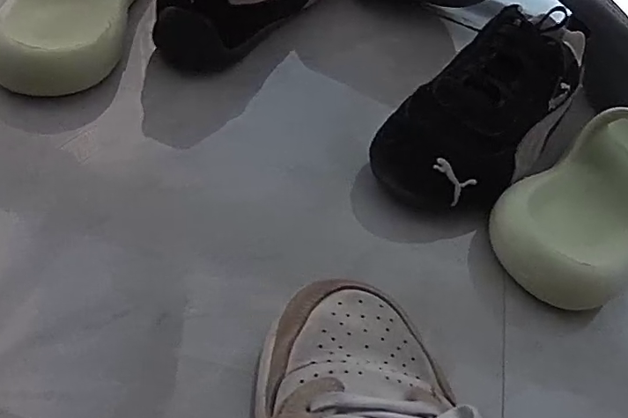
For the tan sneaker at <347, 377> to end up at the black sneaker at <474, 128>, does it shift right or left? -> Right.
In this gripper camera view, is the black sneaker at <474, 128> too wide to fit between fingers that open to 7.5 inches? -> No.
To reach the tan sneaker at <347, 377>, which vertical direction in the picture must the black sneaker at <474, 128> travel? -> Down.
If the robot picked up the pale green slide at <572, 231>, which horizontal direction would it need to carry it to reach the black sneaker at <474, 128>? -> Left.
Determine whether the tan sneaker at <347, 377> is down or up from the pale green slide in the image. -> Down.
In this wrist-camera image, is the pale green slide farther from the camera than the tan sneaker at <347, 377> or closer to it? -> Farther.
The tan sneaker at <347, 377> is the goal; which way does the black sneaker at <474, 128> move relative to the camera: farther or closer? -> Closer.
